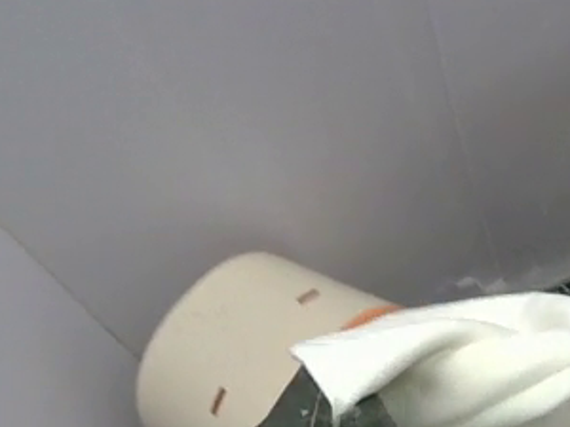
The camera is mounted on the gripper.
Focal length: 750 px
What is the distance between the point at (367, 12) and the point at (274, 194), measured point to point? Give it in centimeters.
Straight line: 19.2 cm.
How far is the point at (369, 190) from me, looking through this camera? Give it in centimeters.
About 73.4 cm.
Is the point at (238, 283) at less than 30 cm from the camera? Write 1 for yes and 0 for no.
0
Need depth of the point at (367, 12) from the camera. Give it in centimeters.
Estimated at 62.3 cm.
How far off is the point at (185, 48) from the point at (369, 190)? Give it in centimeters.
That's roughly 22.7 cm.
